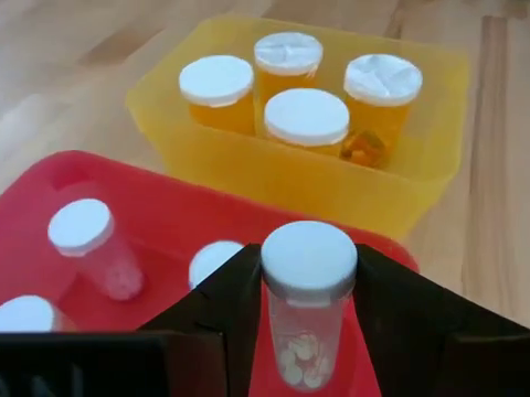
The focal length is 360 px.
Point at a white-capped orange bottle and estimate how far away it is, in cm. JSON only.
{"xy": [382, 77], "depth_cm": 21.2}
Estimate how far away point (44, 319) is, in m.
0.130
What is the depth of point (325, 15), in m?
0.412
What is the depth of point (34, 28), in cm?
40.2
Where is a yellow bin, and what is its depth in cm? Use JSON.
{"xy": [377, 200], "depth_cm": 18.2}
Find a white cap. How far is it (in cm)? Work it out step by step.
Pixel: (306, 114)
Opposite edges: (264, 117), (348, 117)
Size in pixels = 348 - 264 = 84 px
Physical size ≈ 4.5 cm
Depth = focal length × physical size / size in pixels = 360 × 4.5 / 84 = 19.3 cm
